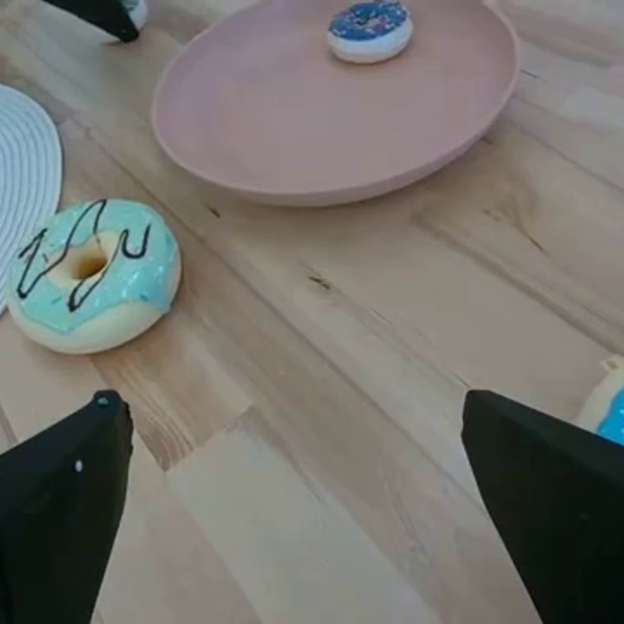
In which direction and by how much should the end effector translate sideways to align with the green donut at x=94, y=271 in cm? left 8.1
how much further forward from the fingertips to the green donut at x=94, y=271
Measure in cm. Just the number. 15.6
